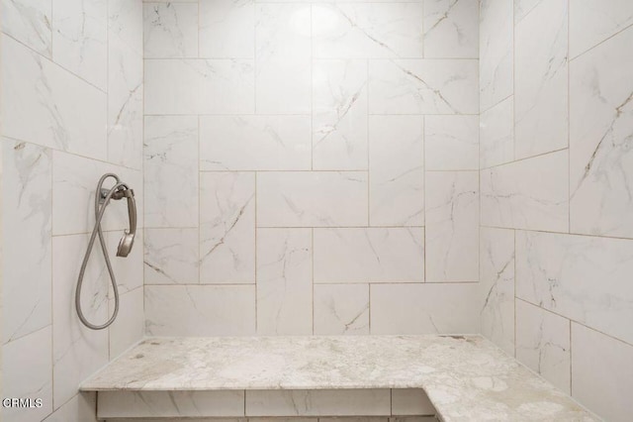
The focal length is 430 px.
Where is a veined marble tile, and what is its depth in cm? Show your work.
Pixel: (66, 323)
Endpoints: (74, 394), (78, 236)
Apparent size = √((78 - 74)² + (394 - 236)²) = 158 px
True size ≈ 62.5 cm
Distance = focal length × true size / apparent size = 430 × 62.5 / 158 = 170.1 cm
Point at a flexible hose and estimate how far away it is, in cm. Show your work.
Pixel: (103, 249)
Endpoints: (91, 328), (107, 173)
Apparent size = √((107 - 91)² + (328 - 173)²) = 156 px
True size ≈ 62.9 cm
Distance = focal length × true size / apparent size = 430 × 62.9 / 156 = 173.4 cm
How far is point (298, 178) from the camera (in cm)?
228.1
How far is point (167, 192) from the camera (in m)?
2.28
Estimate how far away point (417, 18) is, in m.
2.29
